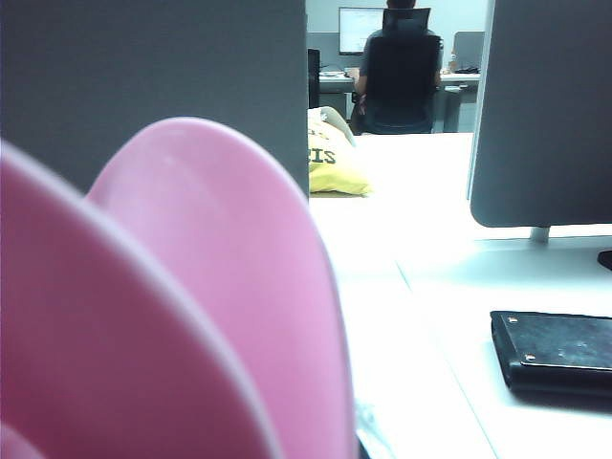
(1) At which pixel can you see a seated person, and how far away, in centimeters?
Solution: (376,47), 289 cm
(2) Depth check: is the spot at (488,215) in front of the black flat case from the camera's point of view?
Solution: no
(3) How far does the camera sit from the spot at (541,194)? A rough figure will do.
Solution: 53 cm
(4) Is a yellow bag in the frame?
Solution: yes
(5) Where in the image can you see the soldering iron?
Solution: No soldering iron in view, so I can't say.
